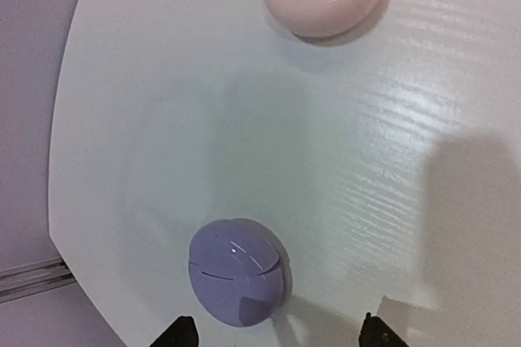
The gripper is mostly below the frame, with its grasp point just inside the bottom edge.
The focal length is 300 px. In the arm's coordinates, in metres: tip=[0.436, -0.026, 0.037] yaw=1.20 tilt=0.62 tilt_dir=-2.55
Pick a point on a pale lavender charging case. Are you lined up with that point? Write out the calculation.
Pale lavender charging case: pixel (236, 272)
Going straight down, the gripper lands at: (326, 287)
Gap right in the image ~ -0.034 m
Gap up in the image ~ 0.009 m
Image right, in the arm's axes = (cos(yaw), sin(yaw)) = (cos(1.20), sin(1.20)) = (0.362, 0.932)
Image up, in the arm's axes = (-sin(yaw), cos(yaw)) = (-0.932, 0.362)
Move = gap right * image right + gap up * image up = -0.034 * (0.362, 0.932) + 0.009 * (-0.932, 0.362) = (-0.021, -0.028) m
Goal = tip + move = (0.436, -0.026) + (-0.021, -0.028) = (0.415, -0.054) m
Length of the move = sqrt((-0.021)**2 + (-0.028)**2) = 0.035 m
Lined up (within 0.02 m)? 0.035 >= 0.02, so no
